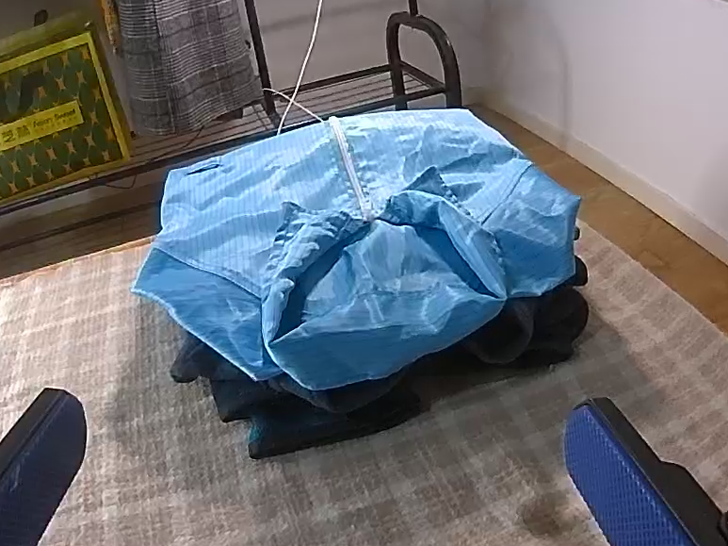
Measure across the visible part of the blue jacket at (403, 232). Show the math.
Physical span ~ 31.6 cm
Edges: (165, 309), (555, 183)
Span in pixels = sqrt((555 - 165)**2 + (309 - 183)**2) = 410 px
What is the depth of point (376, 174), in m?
0.504
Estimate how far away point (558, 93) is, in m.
1.355
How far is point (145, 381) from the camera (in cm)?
44.4
